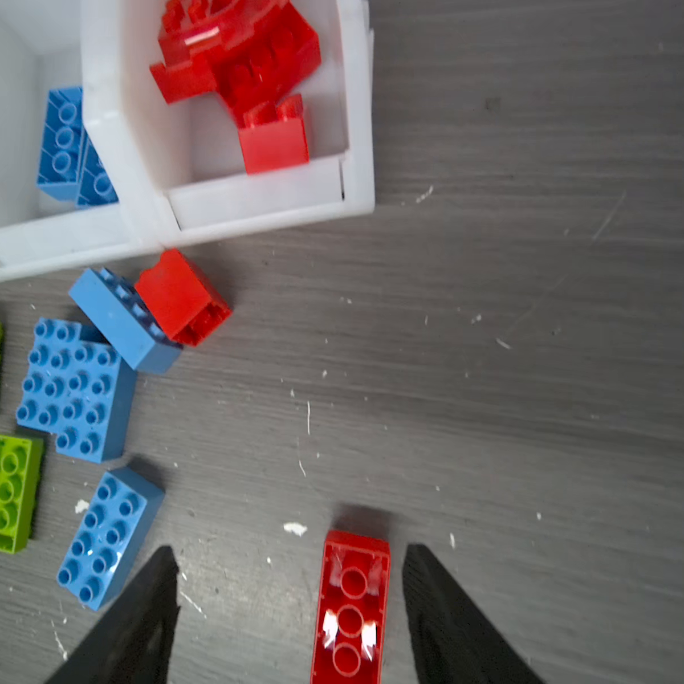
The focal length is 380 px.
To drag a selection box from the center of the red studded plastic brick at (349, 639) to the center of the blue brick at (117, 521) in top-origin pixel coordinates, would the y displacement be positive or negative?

Negative

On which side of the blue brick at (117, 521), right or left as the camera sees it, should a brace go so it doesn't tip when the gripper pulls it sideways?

Right

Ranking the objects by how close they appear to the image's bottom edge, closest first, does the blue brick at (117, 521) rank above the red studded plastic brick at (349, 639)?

No

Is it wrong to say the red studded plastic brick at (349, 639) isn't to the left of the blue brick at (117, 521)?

No

